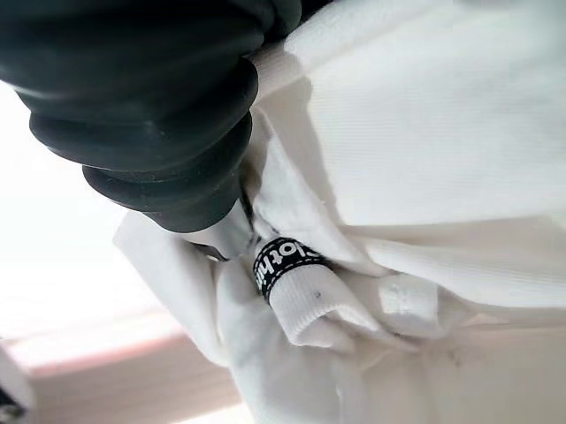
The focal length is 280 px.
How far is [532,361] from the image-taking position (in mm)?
120

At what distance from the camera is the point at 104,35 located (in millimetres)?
55

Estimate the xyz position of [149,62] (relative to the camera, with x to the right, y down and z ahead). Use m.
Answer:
(-0.026, -0.036, 0.061)

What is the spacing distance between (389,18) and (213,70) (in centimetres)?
4.3

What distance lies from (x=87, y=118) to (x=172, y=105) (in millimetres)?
22

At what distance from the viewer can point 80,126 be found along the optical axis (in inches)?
2.89

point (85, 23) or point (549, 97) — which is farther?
point (549, 97)

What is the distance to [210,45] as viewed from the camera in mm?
66

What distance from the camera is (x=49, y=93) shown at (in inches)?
2.47

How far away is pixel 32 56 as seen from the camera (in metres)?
0.055

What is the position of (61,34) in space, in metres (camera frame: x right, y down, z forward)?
(-0.040, -0.037, 0.053)

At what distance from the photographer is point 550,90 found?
0.075 metres

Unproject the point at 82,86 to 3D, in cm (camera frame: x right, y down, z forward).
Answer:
(-4.1, -3.0, 6.1)

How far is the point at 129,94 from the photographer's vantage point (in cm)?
6.5

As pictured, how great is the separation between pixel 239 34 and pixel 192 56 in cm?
1.4

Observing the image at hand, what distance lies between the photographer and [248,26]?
0.069 m

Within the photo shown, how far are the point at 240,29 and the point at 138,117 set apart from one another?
0.109 ft

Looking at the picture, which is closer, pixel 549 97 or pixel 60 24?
pixel 60 24
